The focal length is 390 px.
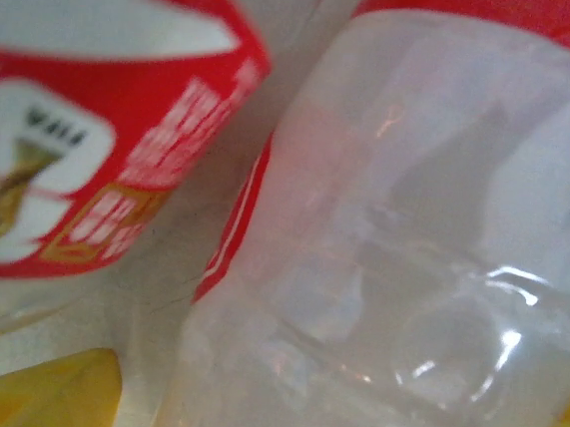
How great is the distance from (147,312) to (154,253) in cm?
1.5

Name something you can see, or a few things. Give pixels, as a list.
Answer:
- red label [237,226]

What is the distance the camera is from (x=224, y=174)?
8.6 centimetres

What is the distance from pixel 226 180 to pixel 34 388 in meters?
0.054

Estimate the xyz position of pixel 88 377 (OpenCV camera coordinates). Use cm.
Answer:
(-4.0, 3.3, 7.6)

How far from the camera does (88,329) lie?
0.090 metres

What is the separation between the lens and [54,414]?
0.064 metres

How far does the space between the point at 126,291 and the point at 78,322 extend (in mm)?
14

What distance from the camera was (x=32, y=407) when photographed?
62 mm

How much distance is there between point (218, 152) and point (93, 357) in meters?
0.052

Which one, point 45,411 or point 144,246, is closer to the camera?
point 45,411

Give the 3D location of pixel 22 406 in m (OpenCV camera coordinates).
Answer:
(-0.044, 0.032, 0.063)

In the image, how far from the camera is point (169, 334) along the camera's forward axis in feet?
0.305

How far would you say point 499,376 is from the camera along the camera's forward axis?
0.073 m

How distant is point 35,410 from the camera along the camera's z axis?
61mm

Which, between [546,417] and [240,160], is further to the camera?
[240,160]

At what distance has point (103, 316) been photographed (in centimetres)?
9.0
